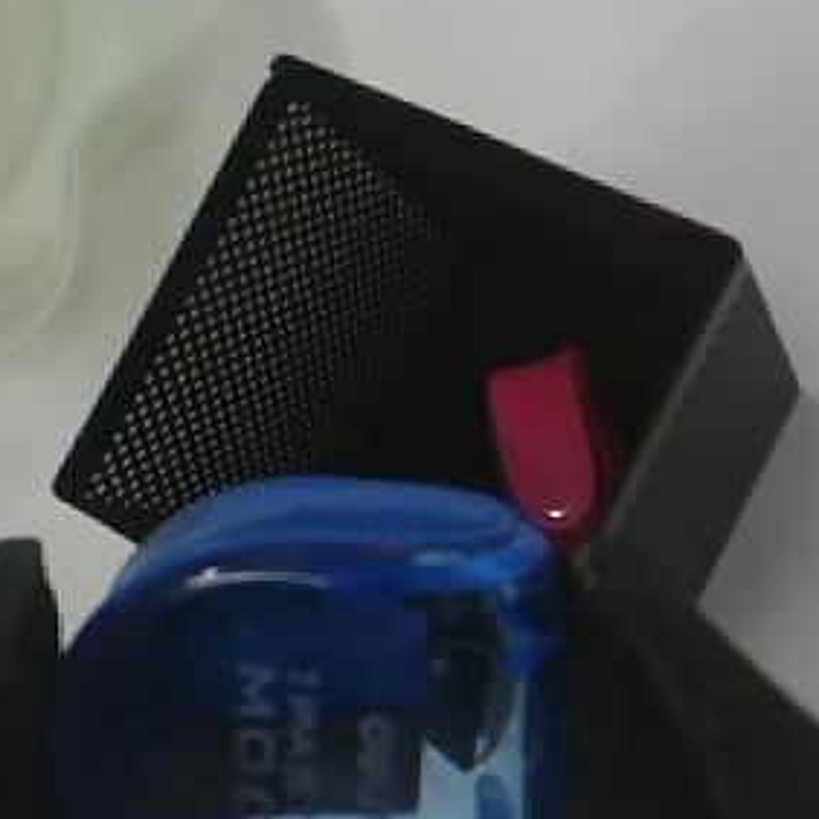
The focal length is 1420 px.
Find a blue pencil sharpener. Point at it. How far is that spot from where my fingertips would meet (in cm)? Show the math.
Where the fingertips would meet: at (301, 577), depth ≈ 12.1 cm
Blue pencil sharpener: at (315, 683), depth ≈ 10.1 cm
Forward = object depth − fingertip depth = 10.1 − 12.1 = -2.0 cm
Right of the fingertips ≈ 0.1 cm
Down from the fingertips ≈ 0.3 cm
Distance = √(forward² + right² + down²) = √((-2.0)² + 0.1² + 0.3²) = 2.0 cm
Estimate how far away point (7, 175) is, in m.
0.35
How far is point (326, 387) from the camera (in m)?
0.26
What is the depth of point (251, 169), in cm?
21.1
